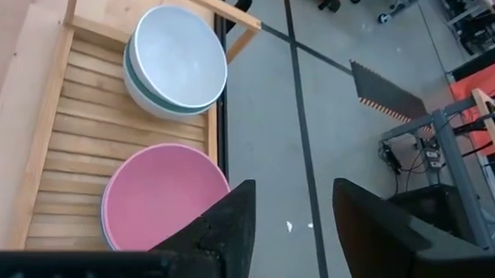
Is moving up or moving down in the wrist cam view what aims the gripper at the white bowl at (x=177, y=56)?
up

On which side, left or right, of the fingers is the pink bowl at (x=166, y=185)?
left

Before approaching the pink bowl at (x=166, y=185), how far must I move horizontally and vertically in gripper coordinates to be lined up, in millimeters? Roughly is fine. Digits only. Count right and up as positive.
[-135, -129]

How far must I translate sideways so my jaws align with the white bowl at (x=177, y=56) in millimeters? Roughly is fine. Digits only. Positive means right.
-144

